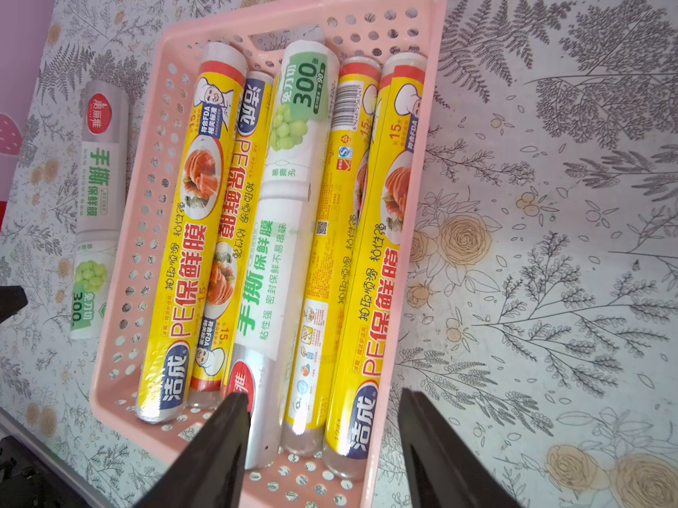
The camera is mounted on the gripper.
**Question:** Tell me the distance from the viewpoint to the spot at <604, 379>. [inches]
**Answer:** 8.1 in

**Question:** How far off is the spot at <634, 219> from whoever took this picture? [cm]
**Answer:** 21.0 cm

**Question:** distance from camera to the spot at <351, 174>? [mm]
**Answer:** 236 mm

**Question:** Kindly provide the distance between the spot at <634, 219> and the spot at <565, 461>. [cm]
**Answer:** 16.2 cm

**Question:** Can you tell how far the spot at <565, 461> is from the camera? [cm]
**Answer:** 20.9 cm

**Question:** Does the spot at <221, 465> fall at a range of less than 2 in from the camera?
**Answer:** no

